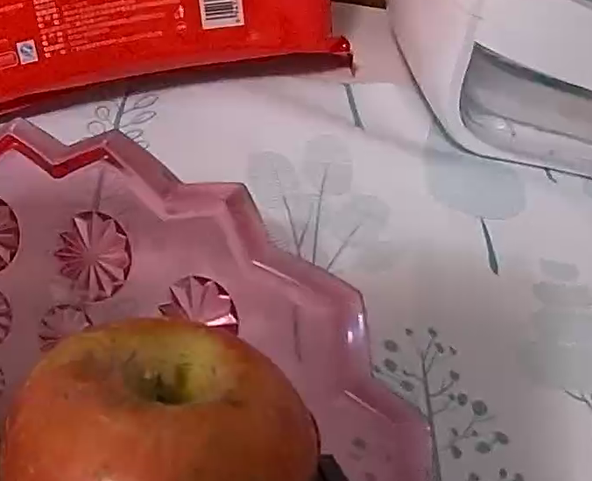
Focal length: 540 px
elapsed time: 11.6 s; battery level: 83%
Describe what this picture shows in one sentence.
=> An apple sits at a clear pink dish with a zigzag rim on a white surface with a grey plant pattern, with a red package and a white object behind it.
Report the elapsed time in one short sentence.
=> The elapsed time is 11.6 s.
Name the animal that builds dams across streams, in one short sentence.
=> Beavers build dams across streams.
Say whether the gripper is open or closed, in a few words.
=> Can't tell from this view.
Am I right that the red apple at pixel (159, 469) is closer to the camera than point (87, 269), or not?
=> Yes
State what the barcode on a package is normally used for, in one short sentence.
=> It is scanned to identify the product, such as at a checkout.
